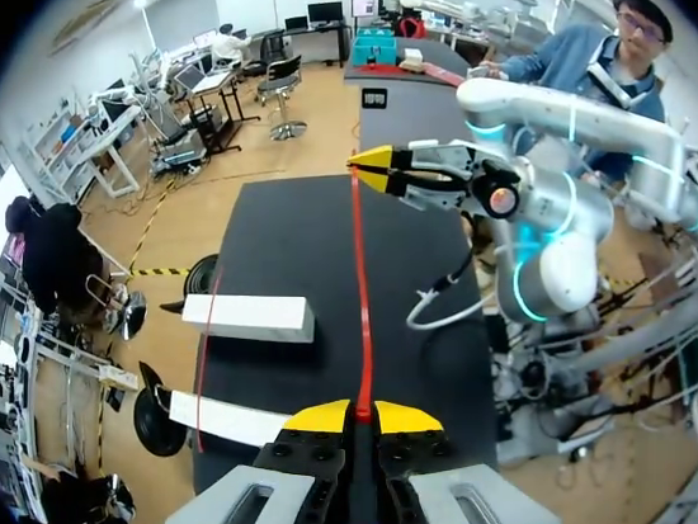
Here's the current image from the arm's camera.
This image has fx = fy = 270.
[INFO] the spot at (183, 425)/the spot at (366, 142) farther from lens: The spot at (366, 142).
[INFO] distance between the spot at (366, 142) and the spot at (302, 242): 1.4 m.
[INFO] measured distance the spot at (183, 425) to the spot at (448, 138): 2.2 m.
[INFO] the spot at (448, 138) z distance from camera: 1.7 m.
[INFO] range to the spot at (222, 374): 0.5 m.
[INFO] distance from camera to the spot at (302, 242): 0.7 m.
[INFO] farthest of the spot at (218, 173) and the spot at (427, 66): The spot at (218, 173).
